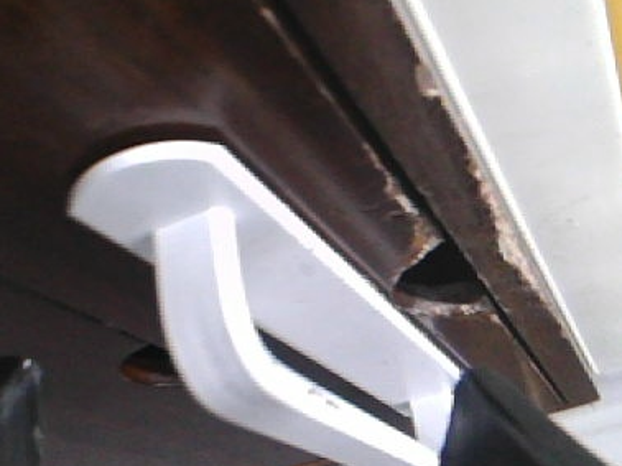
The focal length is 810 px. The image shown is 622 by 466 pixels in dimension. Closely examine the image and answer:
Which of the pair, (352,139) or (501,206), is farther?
(501,206)

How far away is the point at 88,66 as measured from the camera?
0.109 m

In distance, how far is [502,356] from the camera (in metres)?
0.268

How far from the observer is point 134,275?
170 mm

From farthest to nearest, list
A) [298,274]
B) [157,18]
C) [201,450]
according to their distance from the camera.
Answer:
1. [201,450]
2. [298,274]
3. [157,18]

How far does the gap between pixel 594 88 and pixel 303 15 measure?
2.74 inches

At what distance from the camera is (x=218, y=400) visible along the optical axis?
0.141 metres

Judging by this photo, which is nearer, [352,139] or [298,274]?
[352,139]

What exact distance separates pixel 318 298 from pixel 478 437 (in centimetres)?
7.9

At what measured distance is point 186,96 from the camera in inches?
4.70

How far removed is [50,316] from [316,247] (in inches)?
2.50

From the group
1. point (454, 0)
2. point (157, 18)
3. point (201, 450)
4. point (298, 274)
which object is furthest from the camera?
point (201, 450)

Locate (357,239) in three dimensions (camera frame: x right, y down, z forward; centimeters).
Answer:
(1.0, 0.1, 17.2)

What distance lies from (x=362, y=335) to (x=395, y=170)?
2.68 inches

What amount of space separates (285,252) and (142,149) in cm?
4.3

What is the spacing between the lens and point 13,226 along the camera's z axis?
5.59 inches

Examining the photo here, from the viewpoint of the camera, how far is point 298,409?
0.151m

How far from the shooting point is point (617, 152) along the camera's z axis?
177 millimetres

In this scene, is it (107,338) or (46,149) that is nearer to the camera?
(46,149)

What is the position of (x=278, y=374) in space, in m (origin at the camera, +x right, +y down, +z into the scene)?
(-0.006, 0.025, 0.146)

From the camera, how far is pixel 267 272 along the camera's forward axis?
0.165m

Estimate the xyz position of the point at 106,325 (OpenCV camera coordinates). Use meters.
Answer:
(-0.048, 0.022, 0.190)

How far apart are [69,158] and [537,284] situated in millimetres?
135
